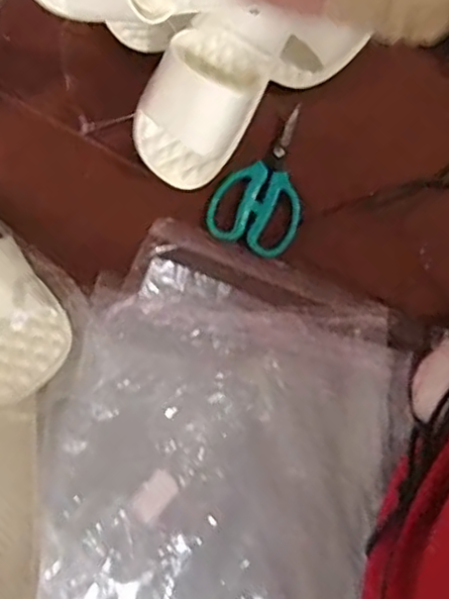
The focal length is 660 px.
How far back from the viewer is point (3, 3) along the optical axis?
67.4 cm

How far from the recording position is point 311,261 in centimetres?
61.8

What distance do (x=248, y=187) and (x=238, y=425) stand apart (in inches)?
8.41

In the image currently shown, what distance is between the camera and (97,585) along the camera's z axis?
55.4 centimetres

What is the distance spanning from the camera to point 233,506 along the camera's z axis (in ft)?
1.876

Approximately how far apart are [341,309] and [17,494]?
293mm

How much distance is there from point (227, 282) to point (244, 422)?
119 mm

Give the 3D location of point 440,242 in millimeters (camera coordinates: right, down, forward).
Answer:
(200, -55, 610)

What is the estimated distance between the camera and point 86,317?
602 mm

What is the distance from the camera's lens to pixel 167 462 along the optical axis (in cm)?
57.7

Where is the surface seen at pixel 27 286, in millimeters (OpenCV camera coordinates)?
(-169, -16, 580)

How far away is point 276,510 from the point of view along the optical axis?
0.573 metres

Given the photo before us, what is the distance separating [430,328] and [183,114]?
29.6cm

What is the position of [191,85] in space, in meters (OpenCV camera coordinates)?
(-0.031, -0.195, 0.570)

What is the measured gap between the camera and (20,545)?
492 mm

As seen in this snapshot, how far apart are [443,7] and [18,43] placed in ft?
1.717

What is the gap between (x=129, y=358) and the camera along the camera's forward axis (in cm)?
59.3
